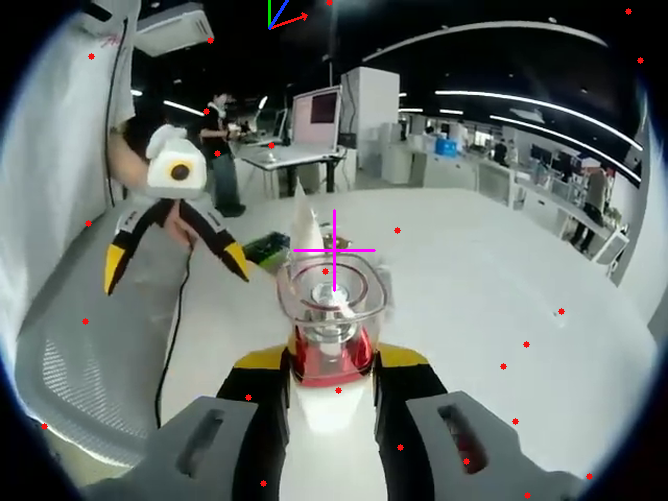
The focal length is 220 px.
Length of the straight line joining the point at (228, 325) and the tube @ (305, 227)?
22.7 centimeters.
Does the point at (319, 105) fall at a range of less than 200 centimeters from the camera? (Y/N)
Y.
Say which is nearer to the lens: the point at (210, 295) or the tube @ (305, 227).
The tube @ (305, 227).
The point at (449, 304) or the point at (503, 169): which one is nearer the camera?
The point at (449, 304).
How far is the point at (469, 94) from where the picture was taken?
324.8 centimeters.
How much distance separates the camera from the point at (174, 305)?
27.5 centimeters.
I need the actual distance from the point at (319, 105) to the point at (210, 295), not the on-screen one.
72.8 centimeters.
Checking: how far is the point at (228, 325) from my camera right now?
25.5 centimeters.
